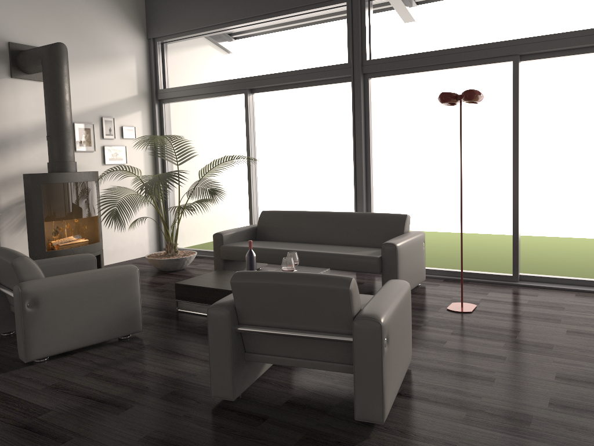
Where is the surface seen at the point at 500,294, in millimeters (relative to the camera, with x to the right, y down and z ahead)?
(1861, 838, 4705)

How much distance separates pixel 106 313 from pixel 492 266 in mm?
4233

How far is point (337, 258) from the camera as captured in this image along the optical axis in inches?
186

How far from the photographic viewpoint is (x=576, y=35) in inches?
181

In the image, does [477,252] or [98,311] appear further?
[477,252]

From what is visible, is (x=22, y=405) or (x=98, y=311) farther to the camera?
(x=98, y=311)

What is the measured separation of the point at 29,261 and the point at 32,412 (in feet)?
3.63

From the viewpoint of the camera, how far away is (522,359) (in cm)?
320

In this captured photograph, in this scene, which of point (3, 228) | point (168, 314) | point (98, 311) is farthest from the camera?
point (3, 228)

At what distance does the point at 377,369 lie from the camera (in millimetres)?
2387

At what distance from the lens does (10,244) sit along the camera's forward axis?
567 cm

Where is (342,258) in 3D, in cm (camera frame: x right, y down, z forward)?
(42, 50, 469)

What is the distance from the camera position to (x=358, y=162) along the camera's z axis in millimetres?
5786

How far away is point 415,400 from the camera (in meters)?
2.71

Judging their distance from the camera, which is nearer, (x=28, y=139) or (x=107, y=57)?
(x=28, y=139)

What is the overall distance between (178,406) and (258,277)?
32.8 inches

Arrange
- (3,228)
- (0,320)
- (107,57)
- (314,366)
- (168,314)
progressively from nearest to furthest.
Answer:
(314,366)
(0,320)
(168,314)
(3,228)
(107,57)

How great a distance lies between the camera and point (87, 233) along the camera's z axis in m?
6.01

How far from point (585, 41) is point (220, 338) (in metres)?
4.10

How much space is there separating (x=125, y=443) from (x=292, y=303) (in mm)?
1002

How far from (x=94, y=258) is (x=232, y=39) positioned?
5.54 metres

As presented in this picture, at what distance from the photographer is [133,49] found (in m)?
7.09

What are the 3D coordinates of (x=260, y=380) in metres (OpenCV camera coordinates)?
(-0.22, 1.04, 3.02)
